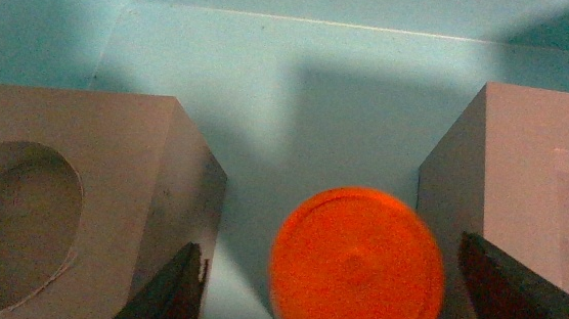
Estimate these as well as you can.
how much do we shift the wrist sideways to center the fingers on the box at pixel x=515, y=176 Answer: right by 5.9 centimeters
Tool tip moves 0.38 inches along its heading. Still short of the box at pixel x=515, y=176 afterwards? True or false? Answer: true
